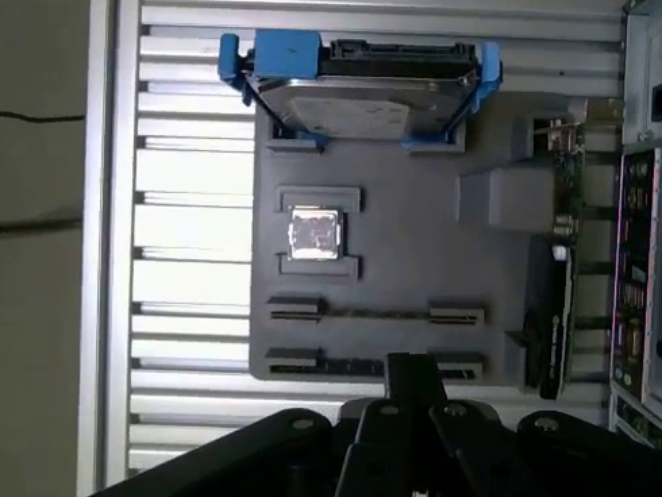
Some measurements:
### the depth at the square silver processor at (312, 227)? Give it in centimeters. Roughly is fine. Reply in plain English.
Along the camera's viewing axis, the square silver processor at (312, 227) is 36cm out.

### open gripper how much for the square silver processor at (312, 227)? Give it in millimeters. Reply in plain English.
The real width of the square silver processor at (312, 227) is roughly 35mm.

